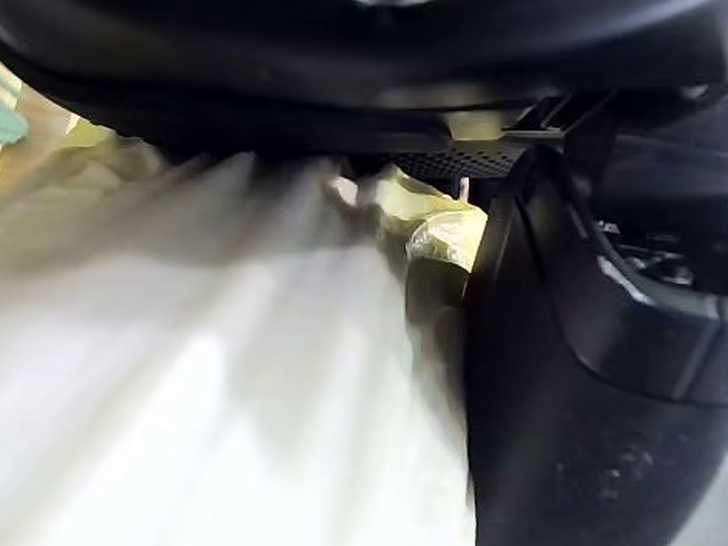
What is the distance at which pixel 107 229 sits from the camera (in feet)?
0.22

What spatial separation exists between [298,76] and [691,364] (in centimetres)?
4.8

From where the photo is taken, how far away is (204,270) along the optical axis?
0.210 ft

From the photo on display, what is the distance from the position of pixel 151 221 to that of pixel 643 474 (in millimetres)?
71

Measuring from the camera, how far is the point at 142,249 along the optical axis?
0.07 m

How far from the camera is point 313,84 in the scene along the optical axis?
49 millimetres

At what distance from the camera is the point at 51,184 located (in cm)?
8.3

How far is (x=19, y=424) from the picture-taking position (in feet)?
0.15

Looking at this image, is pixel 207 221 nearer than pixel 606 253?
No

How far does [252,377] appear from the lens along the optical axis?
0.06m

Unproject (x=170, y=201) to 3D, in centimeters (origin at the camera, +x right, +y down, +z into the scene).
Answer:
(-3.0, -1.1, 7.3)

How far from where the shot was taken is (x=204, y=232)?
0.225 feet

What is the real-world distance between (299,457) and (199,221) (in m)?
0.04

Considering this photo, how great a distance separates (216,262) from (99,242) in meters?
0.02

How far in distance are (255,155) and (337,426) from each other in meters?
0.05

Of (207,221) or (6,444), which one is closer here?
(6,444)

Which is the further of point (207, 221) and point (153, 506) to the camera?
point (207, 221)

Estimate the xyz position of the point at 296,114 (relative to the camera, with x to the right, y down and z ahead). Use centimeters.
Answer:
(-0.9, -2.1, 6.1)

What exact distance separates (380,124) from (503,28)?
0.074 ft

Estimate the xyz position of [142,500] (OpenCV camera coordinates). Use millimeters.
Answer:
(-20, 21, 44)

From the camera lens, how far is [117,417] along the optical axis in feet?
0.16
